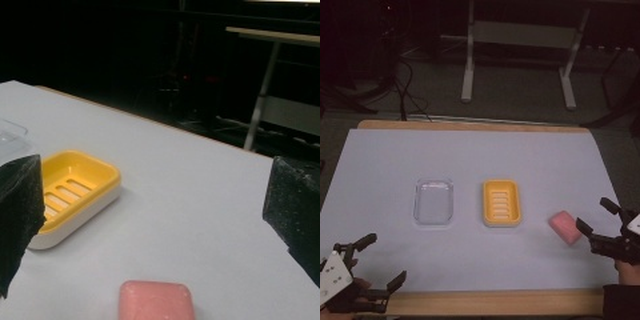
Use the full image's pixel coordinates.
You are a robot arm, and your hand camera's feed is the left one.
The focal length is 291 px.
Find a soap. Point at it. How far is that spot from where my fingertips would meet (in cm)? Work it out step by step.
Where the fingertips would meet: at (147, 176), depth ≈ 11.2 cm
Soap: at (156, 301), depth ≈ 20.1 cm
Ahead = object depth - fingertip depth = 20.1 - 11.2 = 8.9 cm
Right of the fingertips ≈ 1.3 cm
Down from the fingertips ≈ 9.2 cm
Distance = √(ahead² + right² + down²) = √(8.9² + 1.3² + 9.2²) = 12.9 cm
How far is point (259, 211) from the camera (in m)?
0.340
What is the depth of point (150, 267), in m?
0.261
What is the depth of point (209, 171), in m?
0.413
